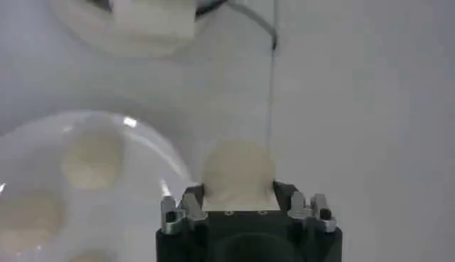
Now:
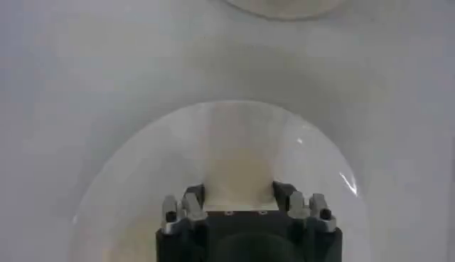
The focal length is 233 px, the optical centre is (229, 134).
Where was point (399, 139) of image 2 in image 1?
[223, 140]
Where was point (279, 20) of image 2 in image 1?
[134, 58]
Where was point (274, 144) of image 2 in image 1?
[123, 142]
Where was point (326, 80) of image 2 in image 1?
[169, 100]
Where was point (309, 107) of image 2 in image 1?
[155, 117]
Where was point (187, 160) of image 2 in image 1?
[53, 152]
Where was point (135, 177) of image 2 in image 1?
[6, 164]
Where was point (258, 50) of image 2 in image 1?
[117, 78]
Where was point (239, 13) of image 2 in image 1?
[102, 51]
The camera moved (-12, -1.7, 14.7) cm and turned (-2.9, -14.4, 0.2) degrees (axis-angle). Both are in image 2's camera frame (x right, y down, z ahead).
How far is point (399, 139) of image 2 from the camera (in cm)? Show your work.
Match in image 1: (223, 140)
Lens distortion: small
With the camera's turn undone = (223, 140) rotated by (2.9, 14.4, -0.2) degrees = (282, 128)
Shift in x = 282 − 399 = -117 px
Pixels from centre = 282 − 229 = 53 px
Depth = (focal length × move right − pixels from centre × move ahead) ÷ shift = (233 × (-12) − 53 × 14.7) ÷ (-117) = (-2796 − 779.1) ÷ (-117) = -3575.1 ÷ (-117) = 30.6 cm
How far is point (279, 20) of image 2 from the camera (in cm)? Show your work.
Match in image 1: (134, 58)
Lens distortion: small
With the camera's turn undone = (134, 58) rotated by (2.9, 14.4, -0.2) degrees = (196, 50)
Shift in x = 196 − 279 = -83 px
Pixels from centre = 196 − 229 = -33 px
Depth = (focal length × move right − pixels from centre × move ahead) ÷ shift = (233 × (-12) − (-33) × 14.7) ÷ (-83) = (-2796 − (-485.1)) ÷ (-83) = -2310.9 ÷ (-83) = 27.8 cm
